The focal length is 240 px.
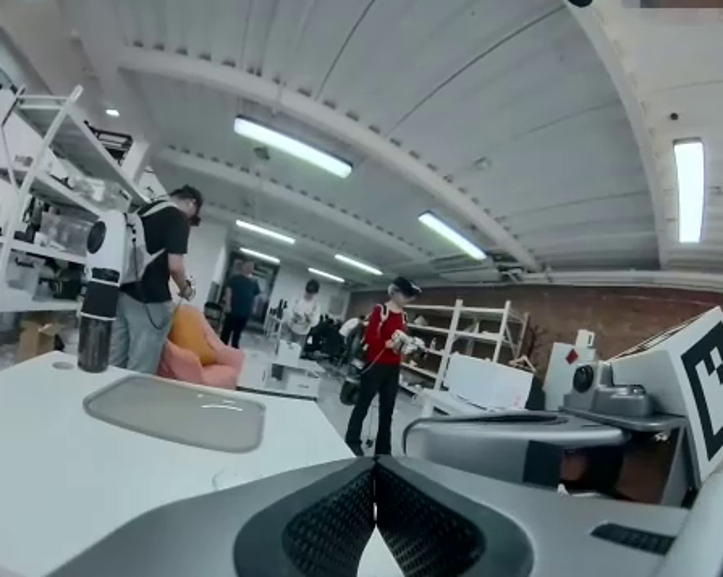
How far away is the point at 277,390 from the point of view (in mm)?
2642

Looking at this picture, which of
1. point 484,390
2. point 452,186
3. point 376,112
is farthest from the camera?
point 452,186

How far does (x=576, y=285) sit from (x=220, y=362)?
14.605 ft

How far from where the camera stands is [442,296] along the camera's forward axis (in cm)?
535.9

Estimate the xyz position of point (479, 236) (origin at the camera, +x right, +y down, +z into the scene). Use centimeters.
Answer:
(184.5, -86.5, 366.1)

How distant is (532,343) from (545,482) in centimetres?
374.8

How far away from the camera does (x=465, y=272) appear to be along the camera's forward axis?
446.7 centimetres

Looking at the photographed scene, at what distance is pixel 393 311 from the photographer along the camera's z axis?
6.512ft

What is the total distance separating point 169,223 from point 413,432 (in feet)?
5.450

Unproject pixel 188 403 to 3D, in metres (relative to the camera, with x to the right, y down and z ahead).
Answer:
(-0.409, 0.250, 0.464)

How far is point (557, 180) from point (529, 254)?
5.620 ft

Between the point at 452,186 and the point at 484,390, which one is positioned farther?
the point at 452,186

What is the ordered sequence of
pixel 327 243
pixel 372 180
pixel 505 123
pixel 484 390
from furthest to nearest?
pixel 327 243, pixel 372 180, pixel 505 123, pixel 484 390

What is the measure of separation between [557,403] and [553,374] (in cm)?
36.3

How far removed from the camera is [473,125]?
6.176 ft

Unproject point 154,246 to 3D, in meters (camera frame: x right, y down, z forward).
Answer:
(-1.171, -0.281, 1.188)

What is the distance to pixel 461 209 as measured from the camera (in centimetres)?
280.4

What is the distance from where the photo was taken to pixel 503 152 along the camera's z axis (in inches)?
79.72

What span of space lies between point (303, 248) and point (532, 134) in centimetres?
525.6

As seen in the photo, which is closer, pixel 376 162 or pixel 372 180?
pixel 376 162

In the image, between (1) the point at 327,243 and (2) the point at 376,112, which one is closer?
(2) the point at 376,112

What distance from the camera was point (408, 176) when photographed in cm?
256.8

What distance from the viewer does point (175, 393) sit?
0.488 metres
